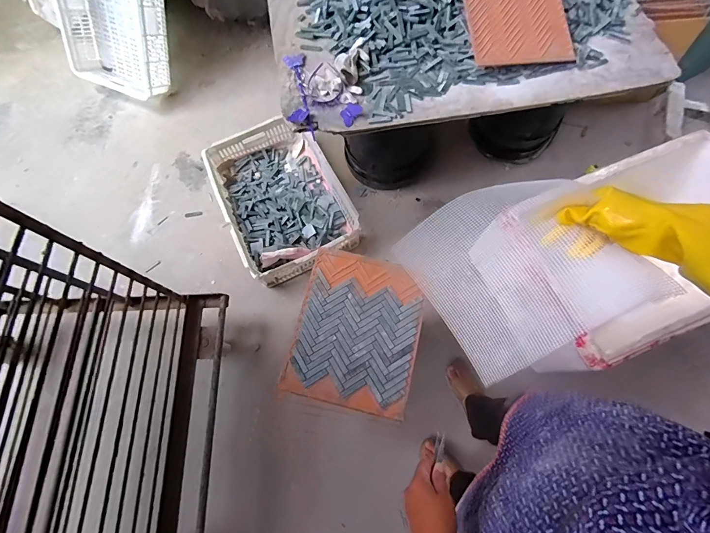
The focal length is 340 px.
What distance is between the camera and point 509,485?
0.475 meters

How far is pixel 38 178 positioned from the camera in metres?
1.264

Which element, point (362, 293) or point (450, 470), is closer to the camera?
point (362, 293)

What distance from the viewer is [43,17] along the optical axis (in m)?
1.420

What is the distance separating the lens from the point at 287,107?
92.7 cm

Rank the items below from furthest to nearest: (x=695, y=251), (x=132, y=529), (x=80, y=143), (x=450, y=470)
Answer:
(x=80, y=143) → (x=450, y=470) → (x=132, y=529) → (x=695, y=251)

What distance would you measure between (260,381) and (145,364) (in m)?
0.375

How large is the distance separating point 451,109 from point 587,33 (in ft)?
1.504

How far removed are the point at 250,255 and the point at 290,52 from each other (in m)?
0.646

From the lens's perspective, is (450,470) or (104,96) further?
(104,96)

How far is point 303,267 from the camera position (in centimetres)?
127.4

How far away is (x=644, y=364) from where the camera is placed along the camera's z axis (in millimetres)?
1219

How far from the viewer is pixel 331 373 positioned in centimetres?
80.5

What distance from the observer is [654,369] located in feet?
3.938

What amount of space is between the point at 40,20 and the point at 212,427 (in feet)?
5.975

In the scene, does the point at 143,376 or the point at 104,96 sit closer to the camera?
the point at 143,376

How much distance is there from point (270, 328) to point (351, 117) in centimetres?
75.6

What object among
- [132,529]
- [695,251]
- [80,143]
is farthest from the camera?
[80,143]

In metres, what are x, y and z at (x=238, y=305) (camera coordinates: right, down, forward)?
(-0.406, 0.133, 1.189)

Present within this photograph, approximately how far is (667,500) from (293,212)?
1.180m

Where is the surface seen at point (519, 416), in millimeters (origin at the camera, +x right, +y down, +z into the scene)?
(321, 294, 672)

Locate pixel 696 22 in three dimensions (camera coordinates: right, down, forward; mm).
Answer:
(1261, -902, 1266)

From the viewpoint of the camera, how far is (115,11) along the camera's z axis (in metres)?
1.282
